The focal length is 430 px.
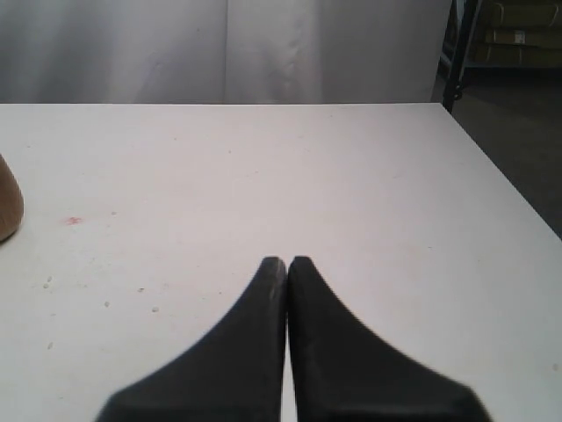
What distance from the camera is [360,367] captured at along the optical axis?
0.217ft

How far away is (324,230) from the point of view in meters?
0.42

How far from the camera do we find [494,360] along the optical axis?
0.31 metres

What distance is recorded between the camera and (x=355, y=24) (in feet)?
2.65

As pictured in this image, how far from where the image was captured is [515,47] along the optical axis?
2629 millimetres

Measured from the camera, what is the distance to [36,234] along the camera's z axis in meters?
0.41

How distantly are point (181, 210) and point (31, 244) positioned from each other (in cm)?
13.6

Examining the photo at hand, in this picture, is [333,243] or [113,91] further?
[113,91]

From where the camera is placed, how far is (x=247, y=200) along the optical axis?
463 mm

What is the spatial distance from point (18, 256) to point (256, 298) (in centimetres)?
36.1

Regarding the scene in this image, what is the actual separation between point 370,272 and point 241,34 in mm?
584

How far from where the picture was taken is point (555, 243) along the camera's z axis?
0.42 m

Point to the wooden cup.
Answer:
(10, 206)

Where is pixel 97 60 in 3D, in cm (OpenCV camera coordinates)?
(-35.4, -26.0, 84.8)

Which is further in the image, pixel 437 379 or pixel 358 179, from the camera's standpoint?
pixel 358 179

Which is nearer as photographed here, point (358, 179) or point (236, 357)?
point (236, 357)

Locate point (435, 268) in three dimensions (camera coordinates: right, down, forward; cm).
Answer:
(13.7, 6.6, 38.5)

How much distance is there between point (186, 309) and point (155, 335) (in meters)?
0.03
